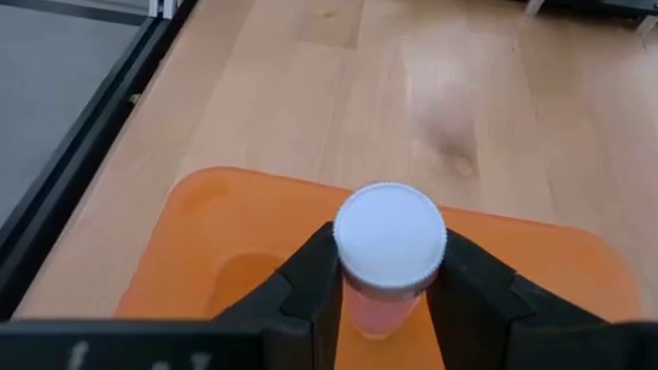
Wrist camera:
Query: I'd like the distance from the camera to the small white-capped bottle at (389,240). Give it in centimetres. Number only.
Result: 8.6
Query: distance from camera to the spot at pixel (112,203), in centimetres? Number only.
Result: 22.8
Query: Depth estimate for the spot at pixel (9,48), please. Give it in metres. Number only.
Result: 1.390
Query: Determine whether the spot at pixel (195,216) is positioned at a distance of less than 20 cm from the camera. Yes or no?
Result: Yes
